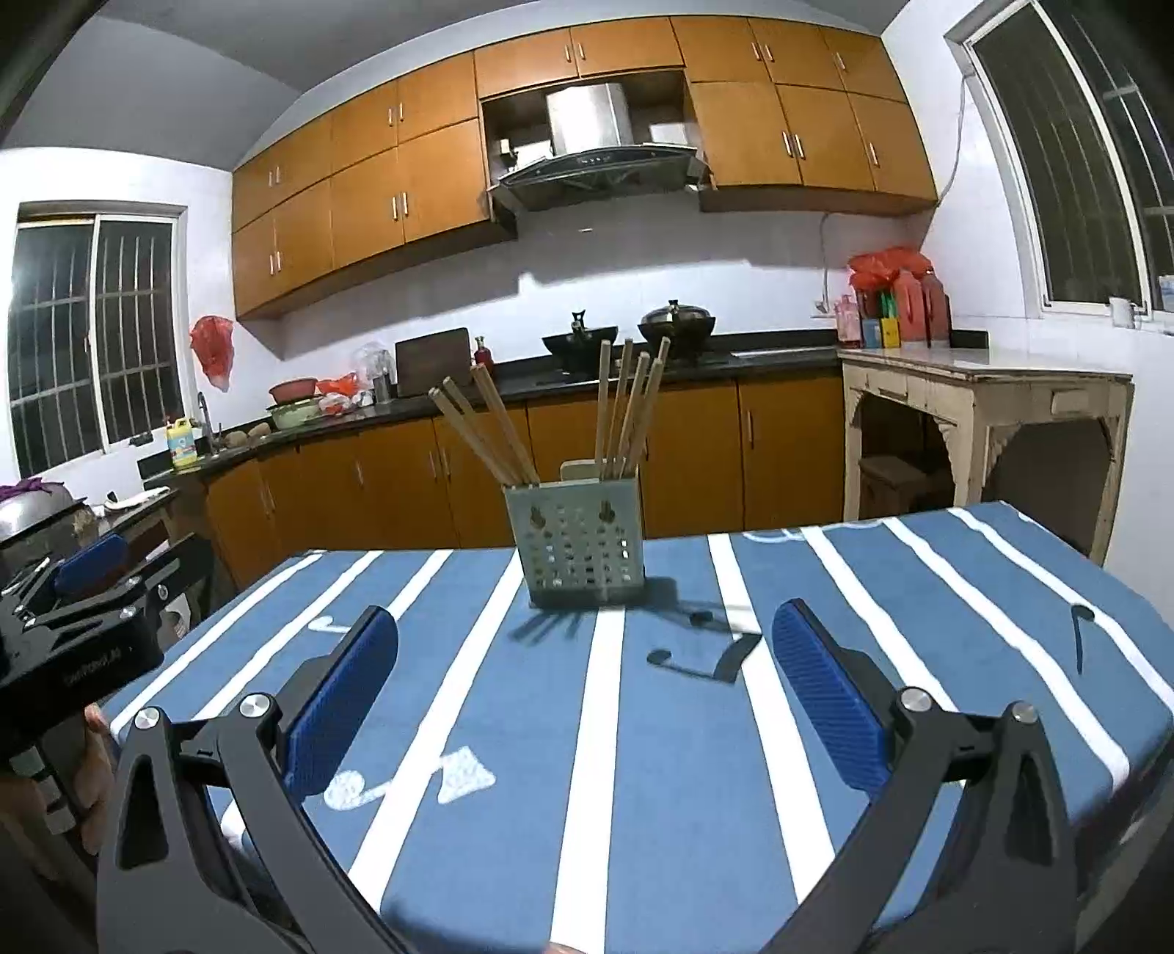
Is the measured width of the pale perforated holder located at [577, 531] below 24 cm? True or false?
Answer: true
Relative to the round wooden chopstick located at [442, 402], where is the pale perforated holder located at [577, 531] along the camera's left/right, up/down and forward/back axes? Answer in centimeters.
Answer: right 11.7, down 11.9 and forward 6.2
